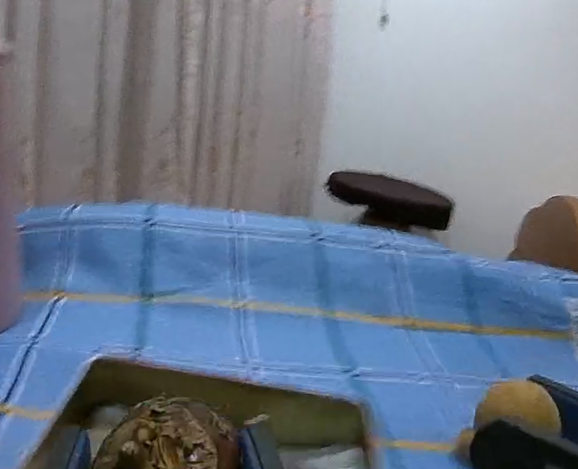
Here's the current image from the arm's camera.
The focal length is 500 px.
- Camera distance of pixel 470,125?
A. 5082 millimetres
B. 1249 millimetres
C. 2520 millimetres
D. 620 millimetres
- C
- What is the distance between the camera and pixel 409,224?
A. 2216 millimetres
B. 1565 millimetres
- A
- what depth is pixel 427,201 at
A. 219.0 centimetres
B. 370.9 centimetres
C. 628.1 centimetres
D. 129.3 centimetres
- A
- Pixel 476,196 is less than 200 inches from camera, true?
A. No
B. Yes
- B
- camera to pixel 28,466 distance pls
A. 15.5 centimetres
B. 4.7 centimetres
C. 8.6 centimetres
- A
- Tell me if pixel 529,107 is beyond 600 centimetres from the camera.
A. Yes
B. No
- B
